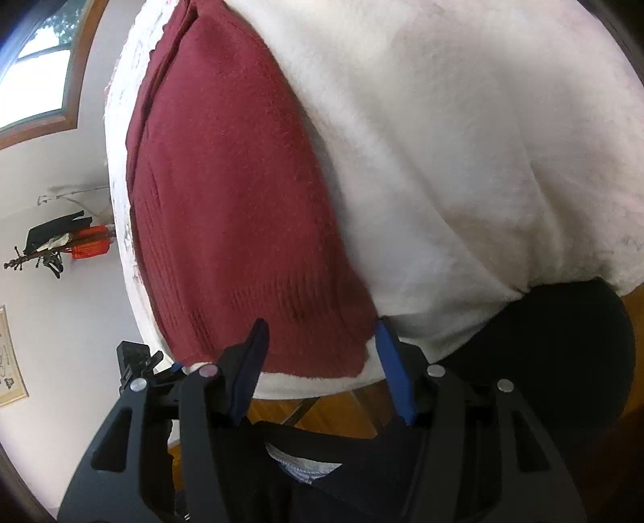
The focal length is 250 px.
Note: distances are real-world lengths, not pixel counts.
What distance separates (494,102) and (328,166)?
3.63 inches

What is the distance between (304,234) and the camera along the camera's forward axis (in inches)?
5.47

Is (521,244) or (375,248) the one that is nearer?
(521,244)

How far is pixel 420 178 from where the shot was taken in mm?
101

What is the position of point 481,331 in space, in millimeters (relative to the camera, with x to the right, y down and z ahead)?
(86, 35, 111)

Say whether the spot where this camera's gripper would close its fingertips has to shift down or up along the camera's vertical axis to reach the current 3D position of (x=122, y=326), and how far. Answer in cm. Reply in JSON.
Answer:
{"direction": "down", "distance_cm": 57.1}

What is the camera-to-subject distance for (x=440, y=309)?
11.3cm

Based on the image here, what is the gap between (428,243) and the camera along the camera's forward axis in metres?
0.108

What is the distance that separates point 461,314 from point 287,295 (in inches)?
4.11

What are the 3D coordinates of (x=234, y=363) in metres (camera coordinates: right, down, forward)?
(-0.035, 0.038, 0.088)

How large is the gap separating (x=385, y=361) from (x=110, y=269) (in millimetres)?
2824

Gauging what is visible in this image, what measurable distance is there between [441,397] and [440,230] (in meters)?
0.071

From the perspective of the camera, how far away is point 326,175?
128mm

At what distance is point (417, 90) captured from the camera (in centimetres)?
8.6

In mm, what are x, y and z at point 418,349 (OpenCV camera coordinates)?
(41, 35, 96)

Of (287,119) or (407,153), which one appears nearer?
(407,153)

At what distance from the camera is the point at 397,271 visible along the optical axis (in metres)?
0.121

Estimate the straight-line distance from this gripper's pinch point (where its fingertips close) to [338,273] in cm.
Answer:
3.5

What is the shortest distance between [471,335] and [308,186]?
0.401 ft

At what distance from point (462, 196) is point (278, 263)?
0.372 feet

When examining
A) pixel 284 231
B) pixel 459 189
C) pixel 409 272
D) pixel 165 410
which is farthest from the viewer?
pixel 284 231

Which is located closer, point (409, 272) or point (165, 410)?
point (165, 410)

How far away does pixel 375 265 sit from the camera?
12.7 cm

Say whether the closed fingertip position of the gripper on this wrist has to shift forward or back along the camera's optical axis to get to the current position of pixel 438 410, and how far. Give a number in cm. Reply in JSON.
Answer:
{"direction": "back", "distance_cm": 7.1}

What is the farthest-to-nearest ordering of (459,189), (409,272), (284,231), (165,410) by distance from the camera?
(284,231) → (409,272) → (459,189) → (165,410)

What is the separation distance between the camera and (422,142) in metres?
0.094

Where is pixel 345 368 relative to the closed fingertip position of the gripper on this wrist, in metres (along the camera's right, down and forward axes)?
(0.014, 0.031, 0.026)
